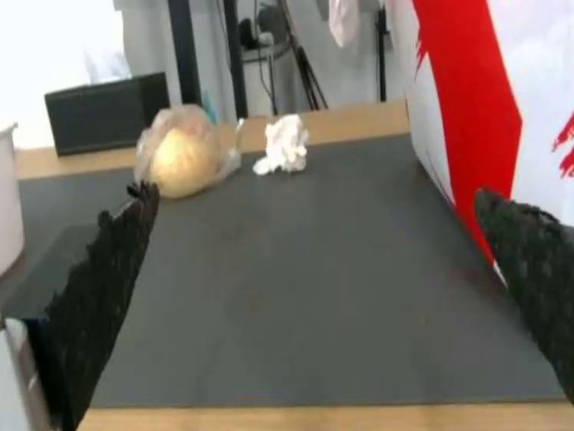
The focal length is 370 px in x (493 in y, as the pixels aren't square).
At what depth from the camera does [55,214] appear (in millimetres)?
455

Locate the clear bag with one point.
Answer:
(182,152)

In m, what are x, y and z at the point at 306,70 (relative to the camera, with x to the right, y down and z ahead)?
(0.142, -0.770, 2.619)

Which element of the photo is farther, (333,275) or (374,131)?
(374,131)

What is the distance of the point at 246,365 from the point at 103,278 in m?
0.125

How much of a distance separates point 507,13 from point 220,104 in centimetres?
128.5

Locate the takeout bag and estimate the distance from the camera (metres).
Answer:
(528,58), 0.165 metres

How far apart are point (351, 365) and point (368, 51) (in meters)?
2.814

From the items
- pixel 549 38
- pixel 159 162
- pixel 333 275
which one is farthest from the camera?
pixel 159 162

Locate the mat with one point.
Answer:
(313,282)

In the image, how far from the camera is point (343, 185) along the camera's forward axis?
40.1 centimetres

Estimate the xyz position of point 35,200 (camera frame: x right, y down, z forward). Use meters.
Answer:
(-0.351, -0.016, 0.515)

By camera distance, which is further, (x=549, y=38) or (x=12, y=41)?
(x=12, y=41)

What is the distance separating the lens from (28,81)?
83.5 centimetres

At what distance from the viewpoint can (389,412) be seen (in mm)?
171

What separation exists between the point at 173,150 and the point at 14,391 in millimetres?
379

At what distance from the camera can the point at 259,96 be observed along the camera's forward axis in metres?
1.831

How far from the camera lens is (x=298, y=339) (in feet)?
0.715

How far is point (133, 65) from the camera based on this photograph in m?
0.839

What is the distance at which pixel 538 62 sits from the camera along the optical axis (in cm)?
16.2
